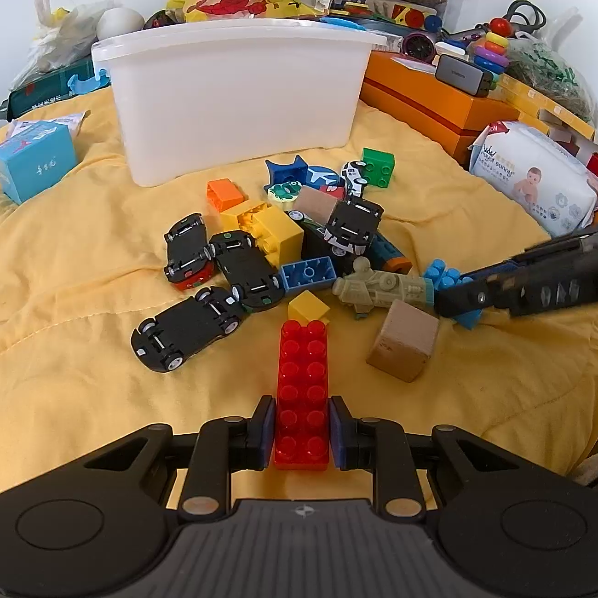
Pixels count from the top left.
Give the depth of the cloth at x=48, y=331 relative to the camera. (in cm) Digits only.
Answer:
16.7
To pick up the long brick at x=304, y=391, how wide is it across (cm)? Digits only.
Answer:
2.1
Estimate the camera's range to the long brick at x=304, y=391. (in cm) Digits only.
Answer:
14.4
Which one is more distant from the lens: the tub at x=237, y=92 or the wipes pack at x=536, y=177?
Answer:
wipes pack
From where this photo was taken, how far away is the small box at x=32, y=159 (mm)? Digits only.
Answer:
226
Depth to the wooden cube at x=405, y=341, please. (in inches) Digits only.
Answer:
6.5
